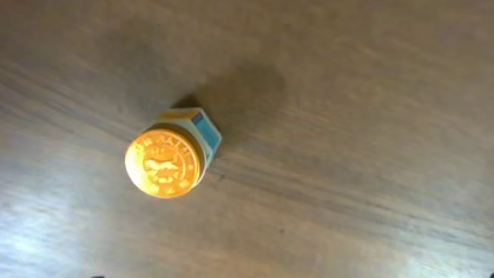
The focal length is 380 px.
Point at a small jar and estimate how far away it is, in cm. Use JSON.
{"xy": [171, 153], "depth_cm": 19.6}
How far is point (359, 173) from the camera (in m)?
0.256
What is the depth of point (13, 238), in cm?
27.5
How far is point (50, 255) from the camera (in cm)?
28.0
